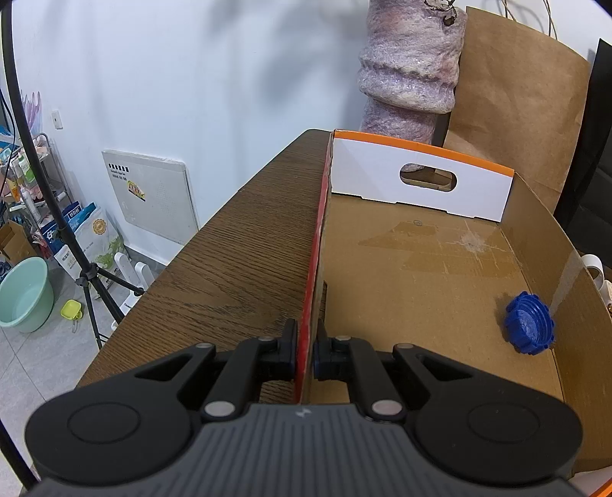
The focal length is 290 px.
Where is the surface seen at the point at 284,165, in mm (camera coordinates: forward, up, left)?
(355, 114, 26)

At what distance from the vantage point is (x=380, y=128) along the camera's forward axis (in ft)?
1.105

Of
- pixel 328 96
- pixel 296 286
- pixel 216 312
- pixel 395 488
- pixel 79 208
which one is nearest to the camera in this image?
pixel 395 488

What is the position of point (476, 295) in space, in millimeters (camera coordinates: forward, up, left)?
(218, -36, -152)

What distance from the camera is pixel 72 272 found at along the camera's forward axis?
843 millimetres

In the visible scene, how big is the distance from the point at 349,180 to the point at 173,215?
0.697m

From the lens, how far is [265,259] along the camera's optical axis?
24.0 centimetres

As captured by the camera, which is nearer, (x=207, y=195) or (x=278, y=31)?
(x=278, y=31)

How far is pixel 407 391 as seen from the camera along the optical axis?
72 mm

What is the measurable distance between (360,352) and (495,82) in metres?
0.393

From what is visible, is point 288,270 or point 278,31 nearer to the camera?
point 288,270

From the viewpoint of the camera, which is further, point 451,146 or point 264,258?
point 451,146

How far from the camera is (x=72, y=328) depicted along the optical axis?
912 mm

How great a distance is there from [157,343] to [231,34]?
1.717 ft

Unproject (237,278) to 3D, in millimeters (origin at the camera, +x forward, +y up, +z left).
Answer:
(224, -19, 54)

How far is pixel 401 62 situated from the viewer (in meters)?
0.251

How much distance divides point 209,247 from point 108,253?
3.611 feet

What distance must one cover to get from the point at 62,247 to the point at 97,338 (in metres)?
0.412

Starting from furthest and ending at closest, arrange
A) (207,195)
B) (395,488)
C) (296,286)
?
(207,195) > (296,286) > (395,488)

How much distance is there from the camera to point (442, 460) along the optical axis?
37 millimetres

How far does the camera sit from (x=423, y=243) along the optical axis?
0.858 ft

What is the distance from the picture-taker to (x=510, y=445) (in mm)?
36
